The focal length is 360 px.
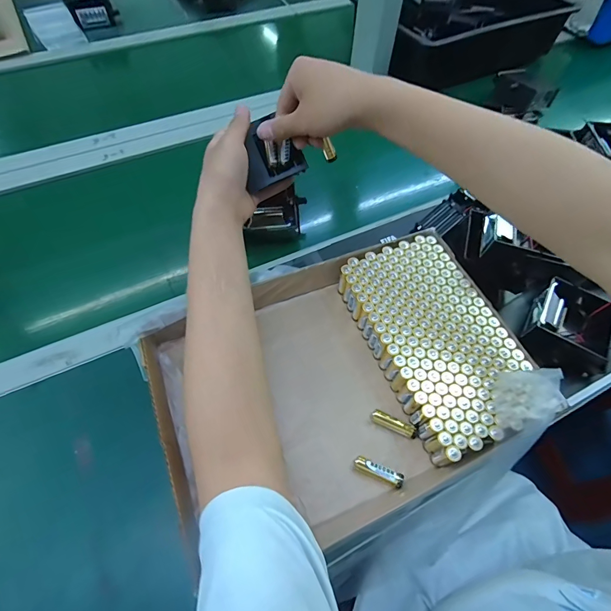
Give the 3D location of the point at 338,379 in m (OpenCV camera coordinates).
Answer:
(0.038, 0.084, 0.410)

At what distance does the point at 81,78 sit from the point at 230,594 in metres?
1.174

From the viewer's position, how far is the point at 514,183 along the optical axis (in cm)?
30.9

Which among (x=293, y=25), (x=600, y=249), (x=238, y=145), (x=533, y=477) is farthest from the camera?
(x=293, y=25)

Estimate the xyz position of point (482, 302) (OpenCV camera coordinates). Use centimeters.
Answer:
(20.6, -0.4, 41.7)

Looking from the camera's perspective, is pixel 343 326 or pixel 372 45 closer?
pixel 343 326

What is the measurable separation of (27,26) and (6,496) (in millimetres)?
985

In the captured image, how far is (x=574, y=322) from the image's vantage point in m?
0.447

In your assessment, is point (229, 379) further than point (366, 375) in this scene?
No

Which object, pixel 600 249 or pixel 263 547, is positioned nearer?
pixel 263 547

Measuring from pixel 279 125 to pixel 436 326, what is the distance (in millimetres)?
280

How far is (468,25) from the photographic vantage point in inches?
27.32

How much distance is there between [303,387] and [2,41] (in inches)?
39.95

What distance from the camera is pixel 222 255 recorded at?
14.20 inches

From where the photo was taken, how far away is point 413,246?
0.454 m

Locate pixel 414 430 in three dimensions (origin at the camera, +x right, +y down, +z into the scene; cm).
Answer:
(11.5, 13.2, 37.8)

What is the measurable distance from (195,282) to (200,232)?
5.3 centimetres

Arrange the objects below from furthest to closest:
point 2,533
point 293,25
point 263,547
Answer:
1. point 293,25
2. point 2,533
3. point 263,547

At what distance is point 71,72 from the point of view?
91.3 cm

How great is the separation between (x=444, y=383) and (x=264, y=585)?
0.243m

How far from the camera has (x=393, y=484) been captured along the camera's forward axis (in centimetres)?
35.3

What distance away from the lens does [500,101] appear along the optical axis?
67.3 cm

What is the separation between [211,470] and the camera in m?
0.296
